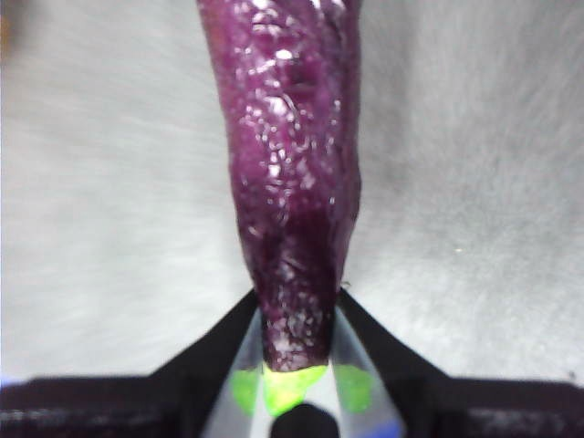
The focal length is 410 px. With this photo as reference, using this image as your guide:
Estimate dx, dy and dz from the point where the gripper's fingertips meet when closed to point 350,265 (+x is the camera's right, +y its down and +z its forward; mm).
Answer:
(21, -7, 29)

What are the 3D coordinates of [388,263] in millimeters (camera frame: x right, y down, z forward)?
(35, 18, 161)

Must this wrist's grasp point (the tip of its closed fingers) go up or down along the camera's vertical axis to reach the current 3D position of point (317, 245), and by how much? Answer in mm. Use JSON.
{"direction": "up", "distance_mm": 19}

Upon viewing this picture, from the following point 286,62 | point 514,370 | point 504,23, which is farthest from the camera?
point 514,370

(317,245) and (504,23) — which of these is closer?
(317,245)

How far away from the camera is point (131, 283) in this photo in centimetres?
17.8

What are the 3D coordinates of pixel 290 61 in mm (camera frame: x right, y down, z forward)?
(-2, -34, 90)

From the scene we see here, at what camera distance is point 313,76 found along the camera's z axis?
0.09 metres

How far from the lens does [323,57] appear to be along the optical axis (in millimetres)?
90

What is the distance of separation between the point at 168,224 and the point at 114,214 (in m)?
0.02

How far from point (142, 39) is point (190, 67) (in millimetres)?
21

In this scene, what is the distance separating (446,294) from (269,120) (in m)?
0.11

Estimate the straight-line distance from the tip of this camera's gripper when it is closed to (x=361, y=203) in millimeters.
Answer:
46

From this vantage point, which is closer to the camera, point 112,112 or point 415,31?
point 415,31

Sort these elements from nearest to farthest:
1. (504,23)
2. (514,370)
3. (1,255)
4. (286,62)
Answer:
1. (286,62)
2. (504,23)
3. (514,370)
4. (1,255)

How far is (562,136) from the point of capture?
0.471 feet

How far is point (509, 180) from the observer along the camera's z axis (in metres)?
0.15

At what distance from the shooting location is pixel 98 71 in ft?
0.53

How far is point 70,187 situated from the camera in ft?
0.56

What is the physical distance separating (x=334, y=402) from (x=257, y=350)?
0.264 feet

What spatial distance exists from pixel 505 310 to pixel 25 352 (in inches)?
8.32

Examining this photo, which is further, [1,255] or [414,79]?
[1,255]

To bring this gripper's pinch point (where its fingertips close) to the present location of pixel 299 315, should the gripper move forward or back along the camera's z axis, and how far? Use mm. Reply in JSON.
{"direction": "back", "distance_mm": 23}

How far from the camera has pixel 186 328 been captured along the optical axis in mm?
178

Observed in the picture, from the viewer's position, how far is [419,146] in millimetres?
150

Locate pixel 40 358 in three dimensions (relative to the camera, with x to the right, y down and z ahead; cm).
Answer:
(-12.0, 6.5, 19.1)

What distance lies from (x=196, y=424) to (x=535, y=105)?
144mm
